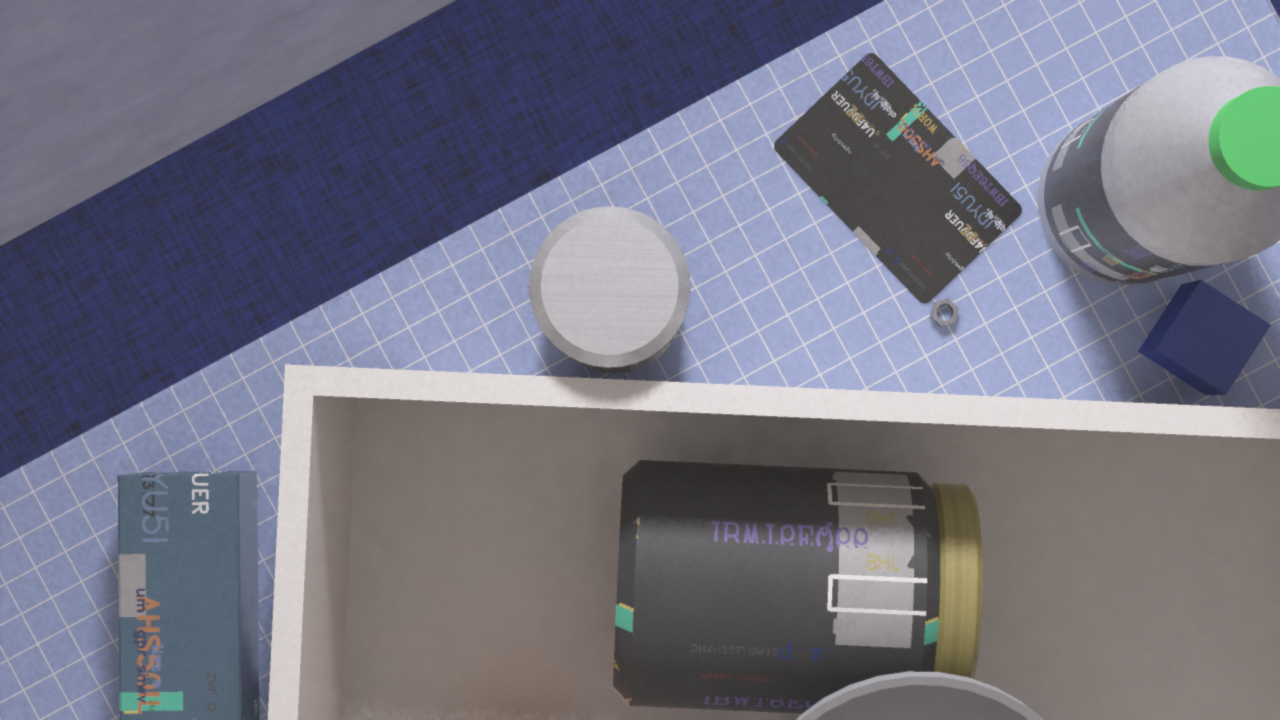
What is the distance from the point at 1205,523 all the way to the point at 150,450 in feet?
1.333

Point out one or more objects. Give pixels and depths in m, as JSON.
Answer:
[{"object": "card", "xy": [897, 178], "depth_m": 0.878}, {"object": "bottle", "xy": [1169, 175], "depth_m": 0.714}]

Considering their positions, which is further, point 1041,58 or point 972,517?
point 1041,58

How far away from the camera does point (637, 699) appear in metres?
0.808

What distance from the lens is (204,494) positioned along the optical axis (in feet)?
2.742

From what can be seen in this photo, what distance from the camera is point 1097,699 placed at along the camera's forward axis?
2.859 ft

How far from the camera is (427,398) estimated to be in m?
0.757

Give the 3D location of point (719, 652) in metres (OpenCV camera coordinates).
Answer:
(0.028, 0.101, 0.788)

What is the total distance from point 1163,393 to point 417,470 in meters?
0.289

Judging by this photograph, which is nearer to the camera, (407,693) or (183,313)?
(407,693)

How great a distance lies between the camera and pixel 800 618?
2.572 feet

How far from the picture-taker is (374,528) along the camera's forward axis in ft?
2.864

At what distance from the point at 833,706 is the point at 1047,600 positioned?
16.2 cm

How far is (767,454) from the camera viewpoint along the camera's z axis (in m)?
0.874

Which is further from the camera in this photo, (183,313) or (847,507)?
(183,313)

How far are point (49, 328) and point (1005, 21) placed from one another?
3.490ft

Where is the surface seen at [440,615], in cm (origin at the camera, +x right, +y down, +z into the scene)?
(-7.6, 9.8, 87.2)

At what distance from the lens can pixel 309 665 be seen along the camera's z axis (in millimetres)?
777
